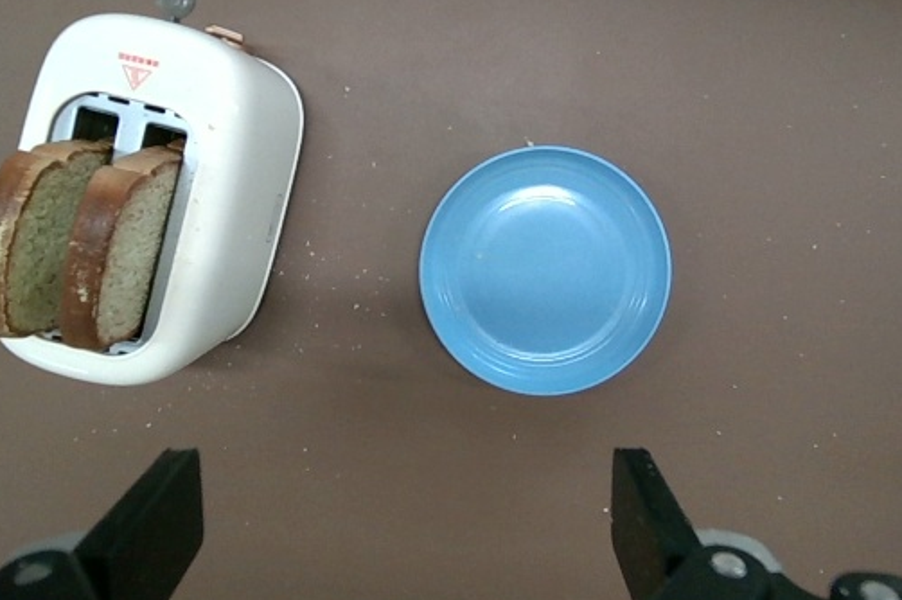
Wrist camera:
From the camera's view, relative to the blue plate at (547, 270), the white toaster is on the left.
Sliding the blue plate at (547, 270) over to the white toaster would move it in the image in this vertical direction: up.
